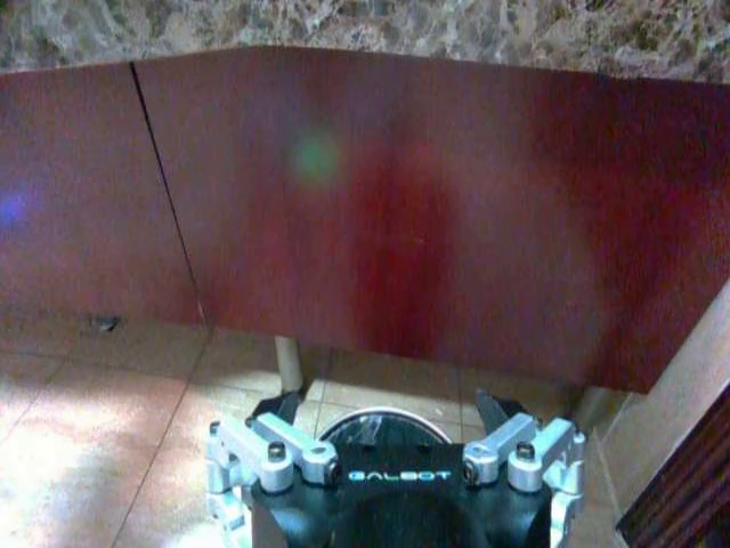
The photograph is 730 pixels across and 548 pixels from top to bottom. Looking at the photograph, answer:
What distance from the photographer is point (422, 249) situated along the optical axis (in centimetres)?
52.1

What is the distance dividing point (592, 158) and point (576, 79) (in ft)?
0.252

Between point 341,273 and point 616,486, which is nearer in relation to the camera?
point 341,273

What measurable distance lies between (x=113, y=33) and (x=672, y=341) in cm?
74.8

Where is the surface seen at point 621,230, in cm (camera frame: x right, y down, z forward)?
(32.3, -4.9, 46.6)

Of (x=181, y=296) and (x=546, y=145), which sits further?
(x=181, y=296)

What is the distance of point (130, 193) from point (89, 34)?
0.846 feet

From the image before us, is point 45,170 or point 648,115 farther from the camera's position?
point 45,170

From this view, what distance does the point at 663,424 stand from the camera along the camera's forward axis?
579 mm

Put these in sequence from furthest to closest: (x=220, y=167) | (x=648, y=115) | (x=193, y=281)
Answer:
(x=193, y=281)
(x=220, y=167)
(x=648, y=115)

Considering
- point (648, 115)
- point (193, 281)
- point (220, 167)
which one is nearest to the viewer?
point (648, 115)

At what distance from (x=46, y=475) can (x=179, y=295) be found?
0.395 meters

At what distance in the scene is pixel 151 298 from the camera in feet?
2.121

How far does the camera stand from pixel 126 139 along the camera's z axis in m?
0.498

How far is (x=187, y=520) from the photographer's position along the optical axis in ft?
2.162

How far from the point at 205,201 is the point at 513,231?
428 millimetres

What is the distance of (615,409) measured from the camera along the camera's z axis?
0.706m

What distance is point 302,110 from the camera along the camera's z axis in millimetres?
445

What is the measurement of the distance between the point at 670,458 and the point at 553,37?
0.498 meters

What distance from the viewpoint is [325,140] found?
46.1 cm

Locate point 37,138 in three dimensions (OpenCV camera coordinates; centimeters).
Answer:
(-45.9, -15.0, 51.6)

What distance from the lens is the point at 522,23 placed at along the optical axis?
1.081 feet

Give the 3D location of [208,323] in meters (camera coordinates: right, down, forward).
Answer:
(-0.283, 0.056, 0.662)
